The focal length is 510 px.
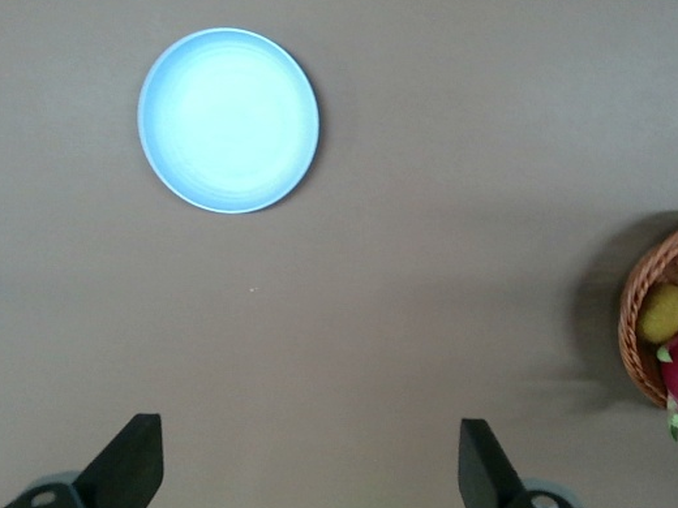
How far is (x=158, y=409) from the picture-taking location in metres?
0.656

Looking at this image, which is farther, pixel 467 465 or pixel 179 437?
pixel 179 437

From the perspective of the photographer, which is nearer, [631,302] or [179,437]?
[631,302]

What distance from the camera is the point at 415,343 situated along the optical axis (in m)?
0.625

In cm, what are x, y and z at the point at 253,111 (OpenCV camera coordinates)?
(-9.5, -15.9, 56.5)

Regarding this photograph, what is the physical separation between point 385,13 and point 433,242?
26.1 cm

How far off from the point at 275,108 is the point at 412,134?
0.513 ft

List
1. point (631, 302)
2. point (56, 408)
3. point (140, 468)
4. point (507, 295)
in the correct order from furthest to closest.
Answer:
point (56, 408) > point (507, 295) > point (631, 302) > point (140, 468)

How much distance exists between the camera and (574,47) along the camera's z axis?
54.9 cm

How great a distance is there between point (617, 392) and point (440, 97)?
1.406ft

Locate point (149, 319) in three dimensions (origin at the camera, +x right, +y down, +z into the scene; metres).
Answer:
(-0.237, 0.082, 0.631)

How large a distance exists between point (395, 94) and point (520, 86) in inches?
5.48

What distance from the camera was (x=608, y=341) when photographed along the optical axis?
24.22 inches

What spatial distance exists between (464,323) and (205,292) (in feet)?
1.051

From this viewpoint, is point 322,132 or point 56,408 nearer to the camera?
point 322,132

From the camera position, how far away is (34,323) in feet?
2.090

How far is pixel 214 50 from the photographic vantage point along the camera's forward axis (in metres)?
0.548

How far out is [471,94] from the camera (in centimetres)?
56.3

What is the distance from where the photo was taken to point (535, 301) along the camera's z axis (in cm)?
60.9

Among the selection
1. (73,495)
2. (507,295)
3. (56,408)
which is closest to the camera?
(73,495)

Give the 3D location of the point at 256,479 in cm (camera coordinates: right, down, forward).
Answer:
(-11.1, 30.3, 67.2)

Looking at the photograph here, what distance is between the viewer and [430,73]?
0.560 meters

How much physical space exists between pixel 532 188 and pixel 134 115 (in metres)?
0.465
